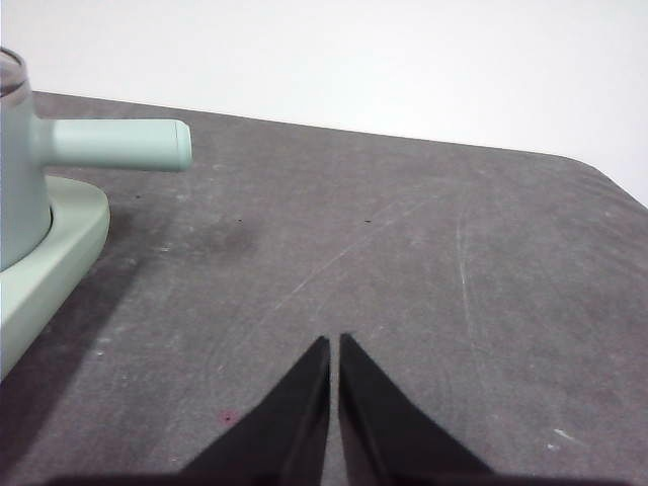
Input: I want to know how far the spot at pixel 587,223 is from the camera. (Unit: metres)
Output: 0.541 metres
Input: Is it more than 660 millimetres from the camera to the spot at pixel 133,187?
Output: no
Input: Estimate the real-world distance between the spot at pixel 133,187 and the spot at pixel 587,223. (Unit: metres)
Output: 0.509 metres
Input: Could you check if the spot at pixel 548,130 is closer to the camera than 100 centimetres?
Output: yes
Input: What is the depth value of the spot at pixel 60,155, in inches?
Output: 10.1 inches
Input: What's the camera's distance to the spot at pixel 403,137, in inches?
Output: 28.7 inches
